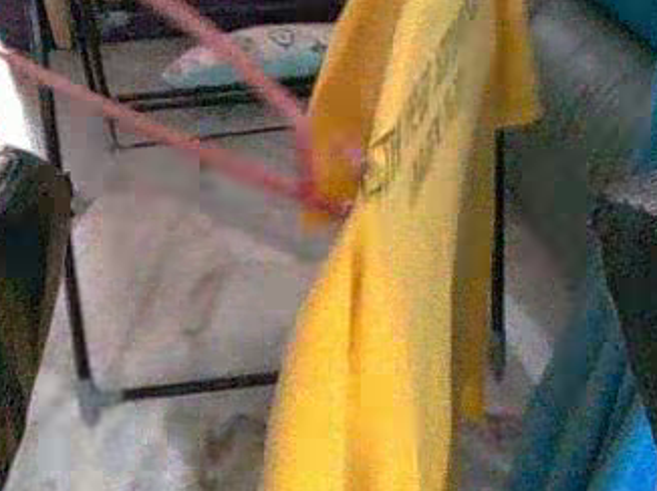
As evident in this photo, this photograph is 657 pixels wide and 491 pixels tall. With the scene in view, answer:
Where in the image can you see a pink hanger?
[164, 41]

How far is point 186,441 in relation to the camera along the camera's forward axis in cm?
107.4

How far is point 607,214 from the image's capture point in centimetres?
10.3

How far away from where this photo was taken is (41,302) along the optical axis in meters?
0.091

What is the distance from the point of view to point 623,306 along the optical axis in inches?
3.95

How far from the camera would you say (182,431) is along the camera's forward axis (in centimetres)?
108.5

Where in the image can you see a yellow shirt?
(416, 222)

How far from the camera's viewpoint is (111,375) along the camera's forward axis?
1169 millimetres
